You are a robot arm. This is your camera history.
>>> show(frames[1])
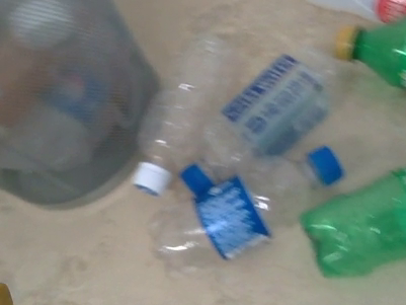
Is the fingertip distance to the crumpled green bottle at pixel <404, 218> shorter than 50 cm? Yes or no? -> yes
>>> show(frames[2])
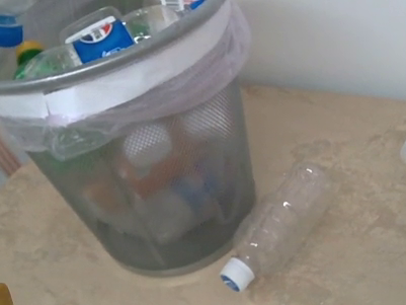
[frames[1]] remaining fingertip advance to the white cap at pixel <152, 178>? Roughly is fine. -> 24 cm
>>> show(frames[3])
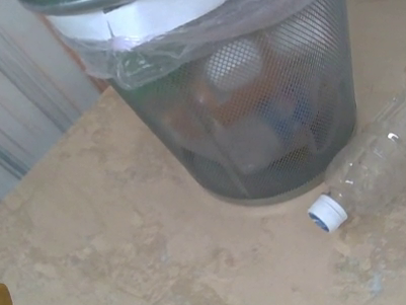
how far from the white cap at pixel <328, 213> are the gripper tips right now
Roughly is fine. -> 28 cm
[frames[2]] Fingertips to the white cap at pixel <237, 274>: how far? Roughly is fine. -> 31 cm
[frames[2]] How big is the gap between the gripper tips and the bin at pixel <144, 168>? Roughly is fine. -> 25 cm
